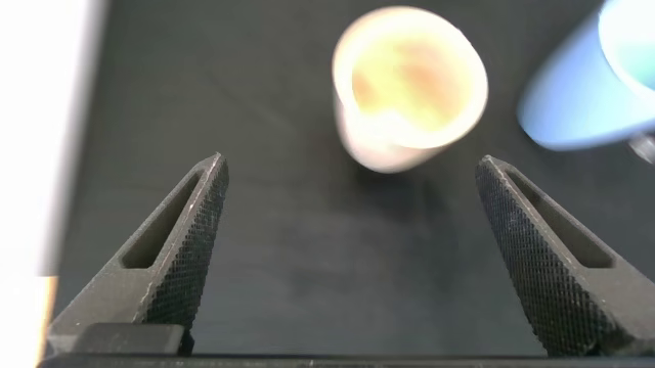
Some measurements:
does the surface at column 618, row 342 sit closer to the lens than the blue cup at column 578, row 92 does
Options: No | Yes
Yes
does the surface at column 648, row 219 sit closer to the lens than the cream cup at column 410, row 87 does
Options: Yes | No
No
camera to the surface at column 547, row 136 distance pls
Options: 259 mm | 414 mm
259 mm
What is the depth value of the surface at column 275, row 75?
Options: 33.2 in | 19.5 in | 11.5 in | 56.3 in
11.5 in
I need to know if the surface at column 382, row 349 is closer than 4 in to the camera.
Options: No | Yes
No
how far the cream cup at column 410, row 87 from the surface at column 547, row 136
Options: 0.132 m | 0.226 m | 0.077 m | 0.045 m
0.132 m
